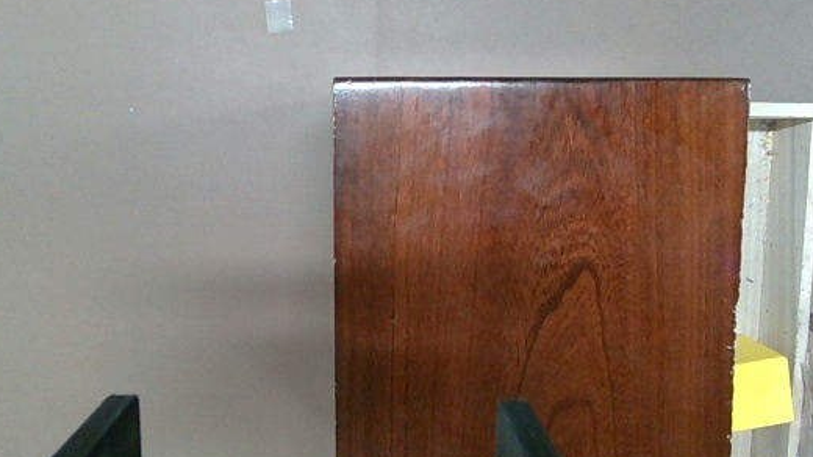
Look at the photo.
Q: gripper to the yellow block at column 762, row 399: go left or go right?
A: right
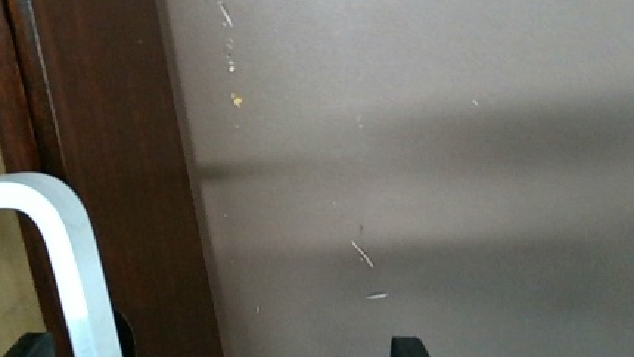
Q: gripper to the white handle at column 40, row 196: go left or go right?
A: left
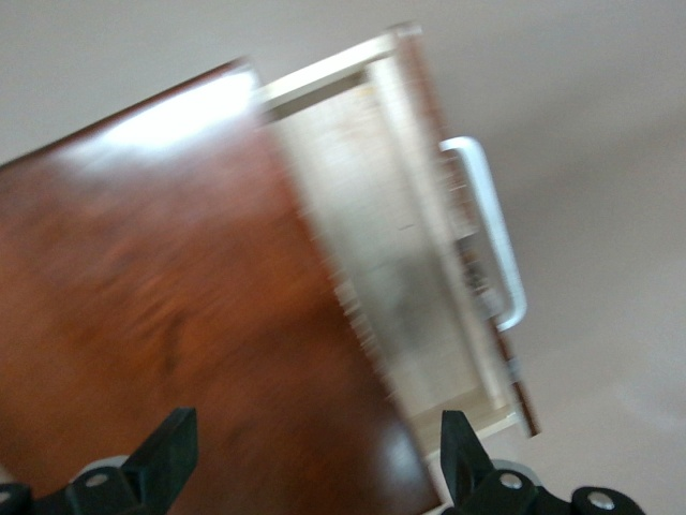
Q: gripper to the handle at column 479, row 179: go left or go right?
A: right
